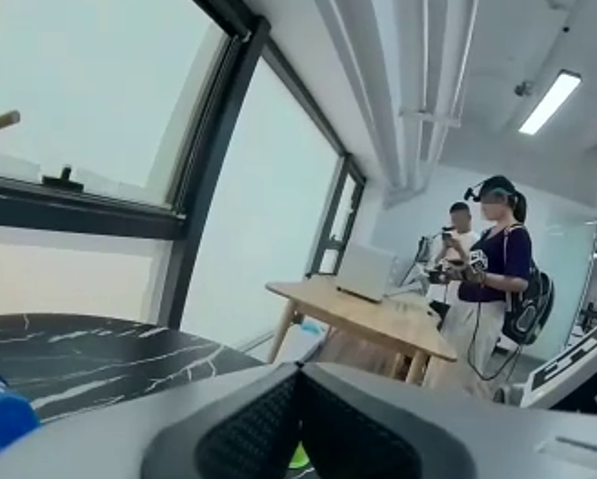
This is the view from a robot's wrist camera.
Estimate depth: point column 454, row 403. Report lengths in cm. About 7.0 cm.
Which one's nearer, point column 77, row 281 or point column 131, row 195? point column 77, row 281
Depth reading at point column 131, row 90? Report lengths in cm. I'd estimate 69.9 cm.
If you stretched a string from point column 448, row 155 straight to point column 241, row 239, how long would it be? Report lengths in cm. It's about 369.7 cm.
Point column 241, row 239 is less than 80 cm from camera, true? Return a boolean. False
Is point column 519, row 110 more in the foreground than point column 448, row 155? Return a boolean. True
